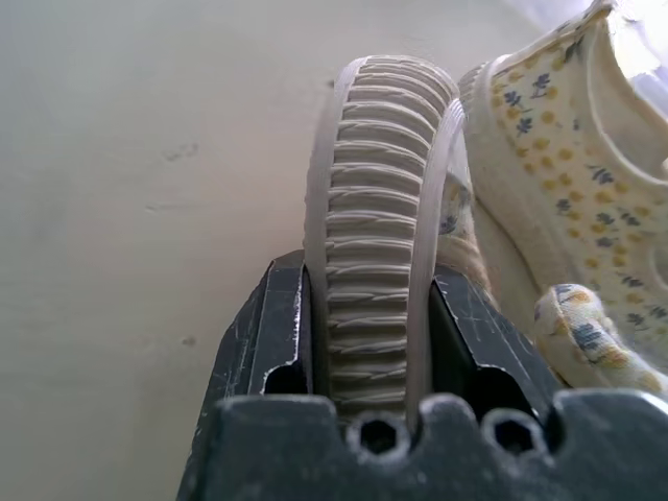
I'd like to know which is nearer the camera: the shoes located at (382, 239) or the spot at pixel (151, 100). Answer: shoes located at (382, 239)
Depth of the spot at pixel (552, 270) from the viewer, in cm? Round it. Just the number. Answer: 17
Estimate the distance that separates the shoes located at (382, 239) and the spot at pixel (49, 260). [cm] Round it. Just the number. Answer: 8
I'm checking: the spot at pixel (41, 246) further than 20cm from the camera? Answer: no
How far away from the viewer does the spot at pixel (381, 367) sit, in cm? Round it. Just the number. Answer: 7
